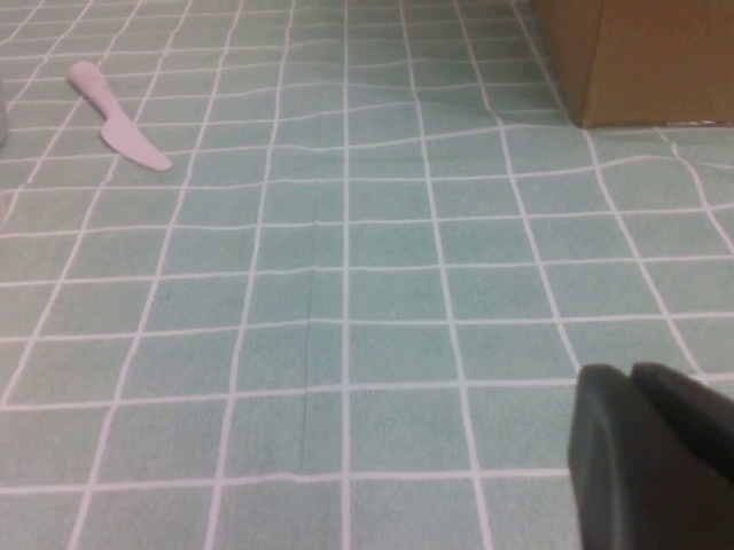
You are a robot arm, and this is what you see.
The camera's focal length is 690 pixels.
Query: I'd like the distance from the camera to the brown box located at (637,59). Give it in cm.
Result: 38.7 cm
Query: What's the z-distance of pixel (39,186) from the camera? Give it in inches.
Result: 16.1 in
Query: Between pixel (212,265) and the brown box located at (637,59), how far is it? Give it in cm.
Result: 25.8 cm
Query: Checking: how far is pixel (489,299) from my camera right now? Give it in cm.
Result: 31.7 cm
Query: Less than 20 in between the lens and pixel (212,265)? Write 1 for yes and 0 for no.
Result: 1
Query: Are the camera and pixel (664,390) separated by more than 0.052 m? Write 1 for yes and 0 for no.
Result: 1
